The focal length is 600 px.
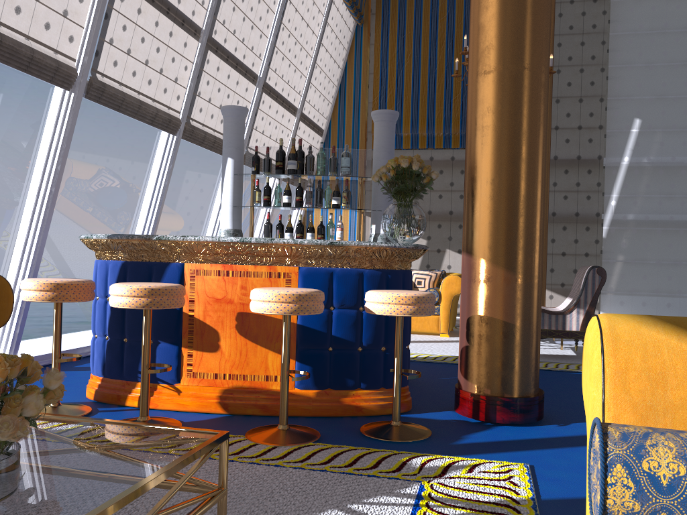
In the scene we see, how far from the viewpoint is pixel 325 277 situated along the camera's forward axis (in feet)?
11.8

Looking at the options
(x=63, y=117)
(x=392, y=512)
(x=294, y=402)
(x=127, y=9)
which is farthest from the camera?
(x=127, y=9)

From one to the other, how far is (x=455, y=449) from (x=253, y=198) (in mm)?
2662

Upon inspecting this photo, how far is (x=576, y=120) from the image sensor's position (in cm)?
945

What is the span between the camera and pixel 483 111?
11.8 ft

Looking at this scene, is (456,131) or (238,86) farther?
(456,131)

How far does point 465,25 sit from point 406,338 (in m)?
7.50

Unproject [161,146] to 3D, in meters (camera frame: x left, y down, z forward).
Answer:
(2.88, -1.73, 8.78)

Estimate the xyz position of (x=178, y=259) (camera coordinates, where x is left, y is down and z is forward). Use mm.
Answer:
(1086, -28, 3628)

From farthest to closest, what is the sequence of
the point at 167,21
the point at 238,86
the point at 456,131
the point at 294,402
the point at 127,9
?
the point at 456,131, the point at 238,86, the point at 167,21, the point at 127,9, the point at 294,402

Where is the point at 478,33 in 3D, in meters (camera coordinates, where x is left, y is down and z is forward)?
(-0.75, -1.41, 3.65)

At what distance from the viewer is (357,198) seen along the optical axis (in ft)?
16.2

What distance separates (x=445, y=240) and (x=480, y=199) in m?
6.34

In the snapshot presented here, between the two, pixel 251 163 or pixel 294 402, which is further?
pixel 251 163

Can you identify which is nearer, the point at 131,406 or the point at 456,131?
the point at 131,406

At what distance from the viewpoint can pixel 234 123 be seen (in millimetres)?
4895

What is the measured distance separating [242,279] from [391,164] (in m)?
1.15

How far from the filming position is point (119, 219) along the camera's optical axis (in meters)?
26.3

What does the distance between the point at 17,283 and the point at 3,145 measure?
2147 cm

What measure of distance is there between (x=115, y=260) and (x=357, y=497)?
2289mm

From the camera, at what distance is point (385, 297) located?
313 cm

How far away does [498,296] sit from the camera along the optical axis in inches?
139

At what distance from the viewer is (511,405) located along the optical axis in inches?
138
